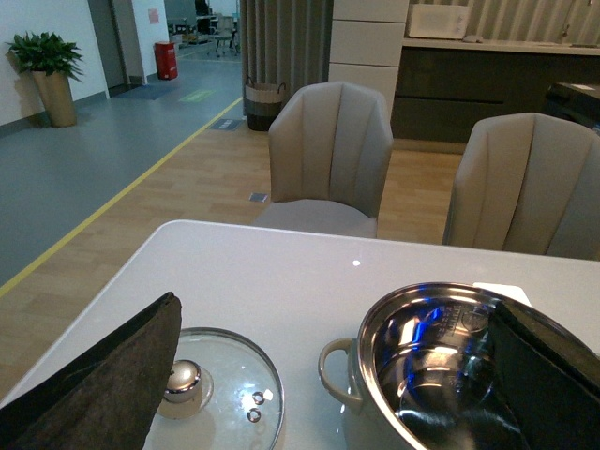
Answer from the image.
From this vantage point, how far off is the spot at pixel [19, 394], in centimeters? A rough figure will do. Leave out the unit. 47
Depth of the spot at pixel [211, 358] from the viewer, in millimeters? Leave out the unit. 514
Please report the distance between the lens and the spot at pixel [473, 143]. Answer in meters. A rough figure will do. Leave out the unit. 1.08
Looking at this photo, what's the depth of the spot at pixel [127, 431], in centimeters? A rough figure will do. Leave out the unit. 8
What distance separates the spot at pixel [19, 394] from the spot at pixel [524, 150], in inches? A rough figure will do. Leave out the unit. 50
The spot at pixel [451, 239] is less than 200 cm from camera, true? yes
